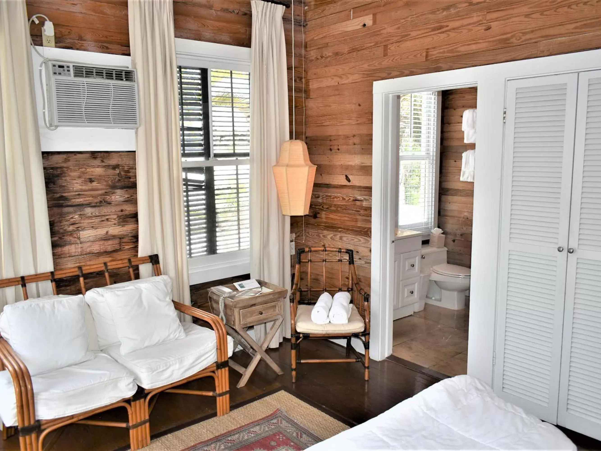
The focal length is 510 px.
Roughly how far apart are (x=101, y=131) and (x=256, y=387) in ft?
6.45

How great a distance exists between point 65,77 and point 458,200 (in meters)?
3.99

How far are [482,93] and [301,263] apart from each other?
208 cm

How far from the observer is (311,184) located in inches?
150

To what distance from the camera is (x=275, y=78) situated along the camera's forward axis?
3.96 m

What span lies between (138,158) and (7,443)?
1.79m

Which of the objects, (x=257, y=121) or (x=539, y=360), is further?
(x=257, y=121)

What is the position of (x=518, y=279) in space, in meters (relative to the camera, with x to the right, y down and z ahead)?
(1.29, 0.32, 3.01)

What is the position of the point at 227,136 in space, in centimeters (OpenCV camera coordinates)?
(-56, -69, 395)

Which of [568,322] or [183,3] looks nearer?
[568,322]

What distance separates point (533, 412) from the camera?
9.92 ft

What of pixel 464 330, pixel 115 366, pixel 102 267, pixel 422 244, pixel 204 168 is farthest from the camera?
pixel 422 244

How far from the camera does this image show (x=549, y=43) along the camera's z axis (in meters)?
2.74

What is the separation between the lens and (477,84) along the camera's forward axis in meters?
3.06

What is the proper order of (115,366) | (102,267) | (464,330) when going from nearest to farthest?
(115,366), (102,267), (464,330)

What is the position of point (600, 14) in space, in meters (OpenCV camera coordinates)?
(1.50, -1.05, 2.54)

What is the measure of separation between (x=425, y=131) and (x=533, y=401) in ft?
10.2

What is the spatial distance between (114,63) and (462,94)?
11.5ft

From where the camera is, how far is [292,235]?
438 centimetres

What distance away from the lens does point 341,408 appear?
3166 mm

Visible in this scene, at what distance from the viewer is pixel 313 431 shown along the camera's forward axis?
9.45ft

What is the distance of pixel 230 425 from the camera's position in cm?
296

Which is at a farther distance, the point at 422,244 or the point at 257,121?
the point at 422,244
